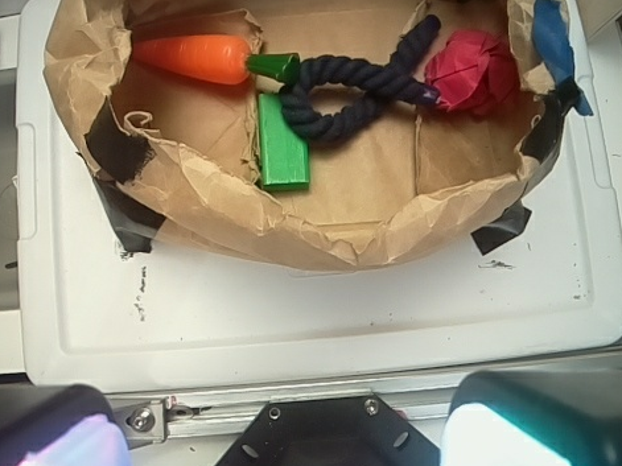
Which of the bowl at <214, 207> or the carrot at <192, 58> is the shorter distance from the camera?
The bowl
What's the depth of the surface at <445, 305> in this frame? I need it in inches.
Roughly 12 inches
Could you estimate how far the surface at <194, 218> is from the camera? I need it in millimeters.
Roughly 176 millimeters
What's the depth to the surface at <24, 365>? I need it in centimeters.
Roughly 27 centimeters
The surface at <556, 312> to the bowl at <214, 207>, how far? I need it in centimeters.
Roughly 25 centimeters
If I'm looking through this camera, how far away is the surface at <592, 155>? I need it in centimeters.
Roughly 32 centimeters
